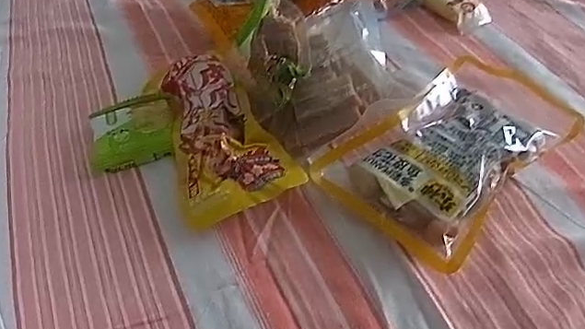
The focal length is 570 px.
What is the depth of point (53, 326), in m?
0.26
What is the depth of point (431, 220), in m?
0.26
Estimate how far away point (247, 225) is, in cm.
29.1
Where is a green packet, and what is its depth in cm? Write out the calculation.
Position in the image: (128, 133)
Edges: (92, 141), (171, 123)
Apparent size = √((171 − 92)² + (141 − 123)²) = 81 px
True size ≈ 5.0 cm
Depth = focal length × true size / apparent size = 570 × 5.0 / 81 = 35.2 cm
